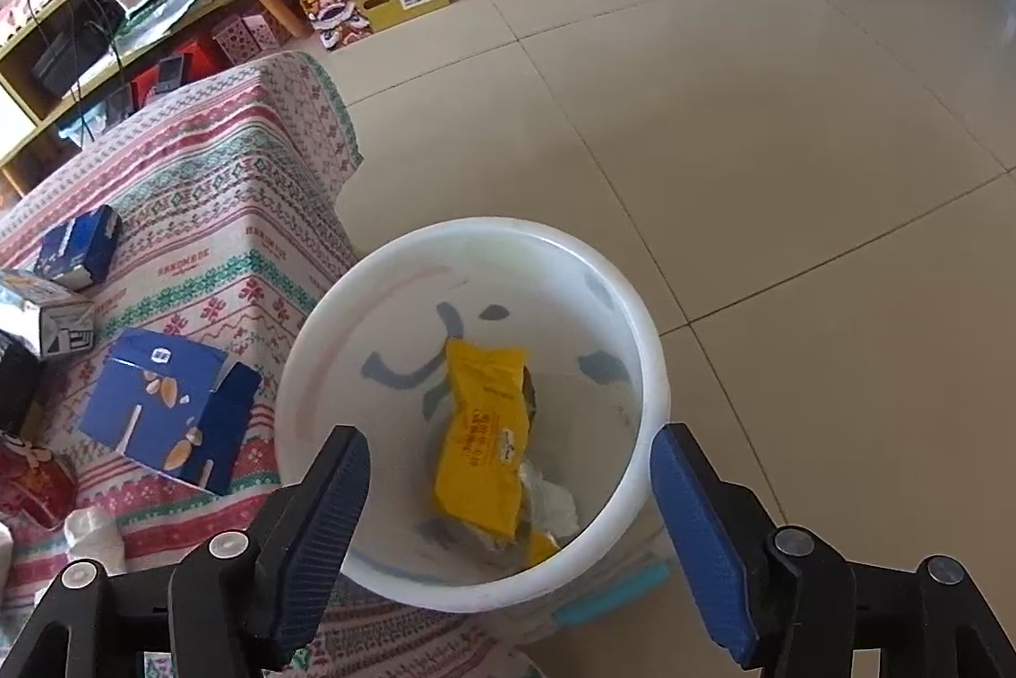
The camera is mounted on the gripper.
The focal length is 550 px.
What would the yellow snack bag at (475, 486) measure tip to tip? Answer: 110 mm.
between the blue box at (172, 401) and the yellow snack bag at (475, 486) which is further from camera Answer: The yellow snack bag is the more distant one.
